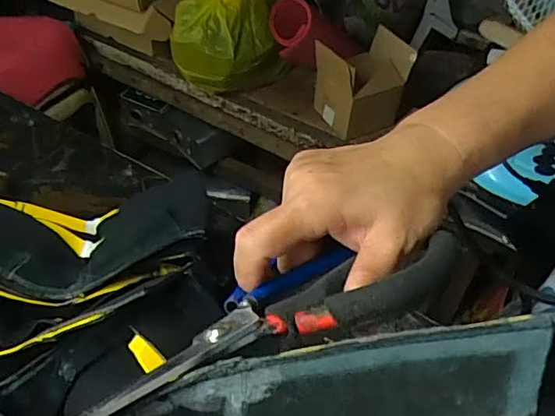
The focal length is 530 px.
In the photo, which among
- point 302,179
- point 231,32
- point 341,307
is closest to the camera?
point 341,307

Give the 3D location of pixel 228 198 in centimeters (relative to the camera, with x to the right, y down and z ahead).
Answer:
(-13.8, -2.7, 146.2)

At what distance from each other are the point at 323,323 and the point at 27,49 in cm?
125.8

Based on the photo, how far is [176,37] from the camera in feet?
3.572

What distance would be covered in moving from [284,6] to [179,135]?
1.508 feet

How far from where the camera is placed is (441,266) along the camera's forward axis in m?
0.224

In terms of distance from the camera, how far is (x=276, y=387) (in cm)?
19.8

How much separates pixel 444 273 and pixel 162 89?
1.216m

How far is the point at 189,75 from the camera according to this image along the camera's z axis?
1.167 metres

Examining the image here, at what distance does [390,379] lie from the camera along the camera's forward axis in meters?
0.176

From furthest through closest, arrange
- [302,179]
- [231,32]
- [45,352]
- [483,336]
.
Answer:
[231,32] > [45,352] > [302,179] > [483,336]

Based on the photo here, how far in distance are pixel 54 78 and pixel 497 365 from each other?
1.343 meters

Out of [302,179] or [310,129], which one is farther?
[310,129]

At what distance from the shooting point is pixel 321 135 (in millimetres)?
1125

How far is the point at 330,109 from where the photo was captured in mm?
1091

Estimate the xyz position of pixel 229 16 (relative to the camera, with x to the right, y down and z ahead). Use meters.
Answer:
(-0.096, -0.384, 1.054)

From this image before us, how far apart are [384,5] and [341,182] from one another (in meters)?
1.931

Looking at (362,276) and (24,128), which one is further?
(24,128)

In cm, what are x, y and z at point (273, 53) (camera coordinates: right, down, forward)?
(-0.9, -33.5, 113.9)

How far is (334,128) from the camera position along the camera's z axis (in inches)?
43.75

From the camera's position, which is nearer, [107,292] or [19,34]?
[107,292]

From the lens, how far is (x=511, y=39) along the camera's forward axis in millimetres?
961

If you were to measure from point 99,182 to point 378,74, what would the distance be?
2.039 feet
